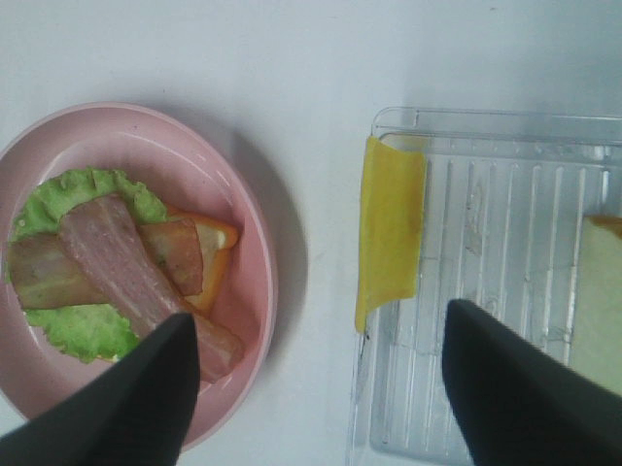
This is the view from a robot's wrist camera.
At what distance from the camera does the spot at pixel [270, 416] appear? Relative to the camera, the spot at pixel [270, 416] sits at a depth of 29.7 cm.
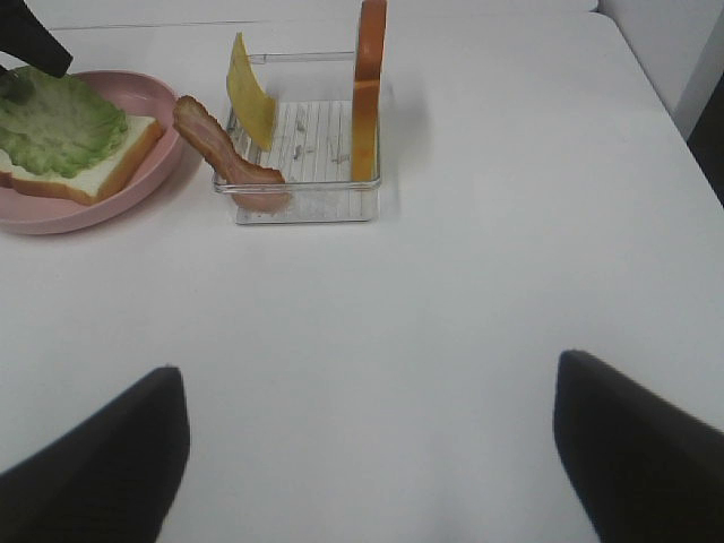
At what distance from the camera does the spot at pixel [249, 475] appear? Relative to the camera, the spot at pixel [249, 475] sits at a depth of 34.3 cm.
